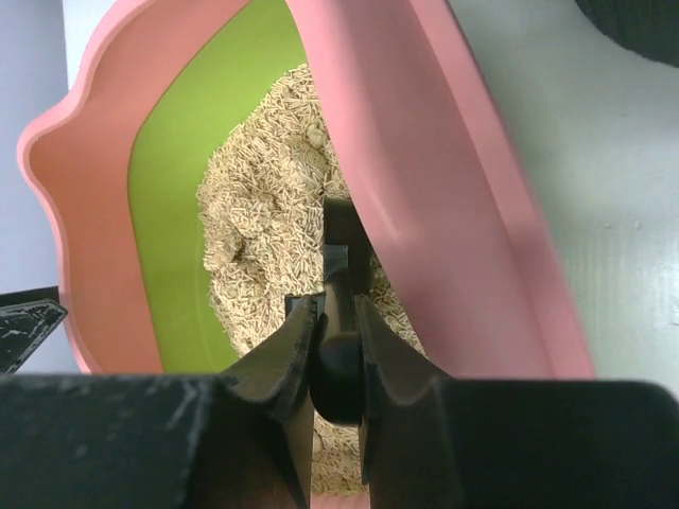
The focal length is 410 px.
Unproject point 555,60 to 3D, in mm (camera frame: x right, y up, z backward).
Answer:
(113, 104, -215)

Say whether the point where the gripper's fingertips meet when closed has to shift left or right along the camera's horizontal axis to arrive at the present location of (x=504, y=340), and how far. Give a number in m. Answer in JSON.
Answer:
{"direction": "right", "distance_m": 0.054}

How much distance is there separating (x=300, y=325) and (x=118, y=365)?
0.692ft

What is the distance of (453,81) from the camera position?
165 millimetres

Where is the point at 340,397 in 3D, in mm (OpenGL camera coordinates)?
(0, -33, -97)

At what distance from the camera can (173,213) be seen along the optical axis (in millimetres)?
346

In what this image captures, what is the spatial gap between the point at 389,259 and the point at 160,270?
0.260m

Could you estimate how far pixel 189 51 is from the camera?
254mm

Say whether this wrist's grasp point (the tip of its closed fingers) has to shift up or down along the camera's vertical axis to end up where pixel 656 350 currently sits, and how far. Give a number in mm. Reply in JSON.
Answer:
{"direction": "down", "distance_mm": 27}

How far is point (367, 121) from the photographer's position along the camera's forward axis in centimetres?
12.3

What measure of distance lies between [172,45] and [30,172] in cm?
11.4

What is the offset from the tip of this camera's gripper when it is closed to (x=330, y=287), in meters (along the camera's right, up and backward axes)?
(-0.003, 0.005, -0.019)

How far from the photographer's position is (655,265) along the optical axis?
195mm

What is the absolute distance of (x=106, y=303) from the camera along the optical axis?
0.275m

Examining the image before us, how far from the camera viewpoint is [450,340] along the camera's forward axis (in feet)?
0.409

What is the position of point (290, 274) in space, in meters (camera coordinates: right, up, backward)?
(-0.037, -0.012, -0.300)

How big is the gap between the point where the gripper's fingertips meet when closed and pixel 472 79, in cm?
10.3

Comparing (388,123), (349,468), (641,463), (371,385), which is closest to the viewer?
(641,463)

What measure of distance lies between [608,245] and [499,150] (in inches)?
3.76

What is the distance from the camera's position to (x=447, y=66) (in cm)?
16.7

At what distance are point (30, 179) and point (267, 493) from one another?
0.269 metres

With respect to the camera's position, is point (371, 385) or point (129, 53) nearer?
point (371, 385)

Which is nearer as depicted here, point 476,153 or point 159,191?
point 476,153

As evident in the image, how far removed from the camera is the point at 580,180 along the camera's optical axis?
8.33 inches

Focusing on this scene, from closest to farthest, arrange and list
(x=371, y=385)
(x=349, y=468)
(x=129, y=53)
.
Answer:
(x=371, y=385), (x=129, y=53), (x=349, y=468)

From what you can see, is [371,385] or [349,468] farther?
[349,468]
